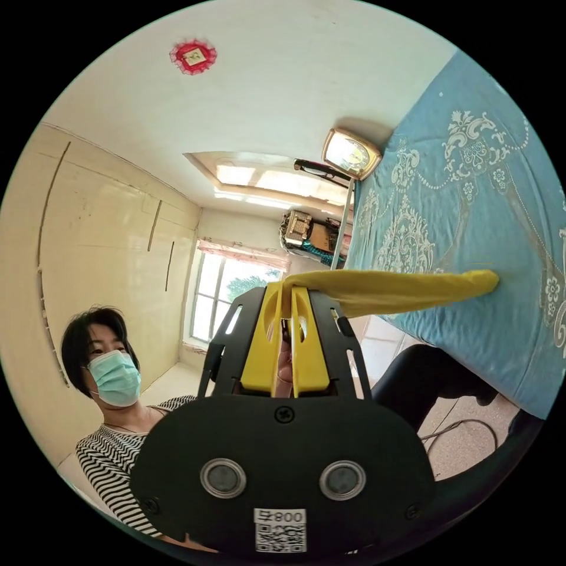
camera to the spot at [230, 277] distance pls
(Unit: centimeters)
Estimated at 420.1 centimeters.
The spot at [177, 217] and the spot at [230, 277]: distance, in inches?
Looks like 79.1 inches.
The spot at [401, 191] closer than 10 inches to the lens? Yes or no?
No
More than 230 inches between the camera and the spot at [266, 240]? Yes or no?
No
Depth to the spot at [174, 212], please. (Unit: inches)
118.4 inches or so.
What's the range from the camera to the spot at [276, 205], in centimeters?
290.3 centimeters from the camera.
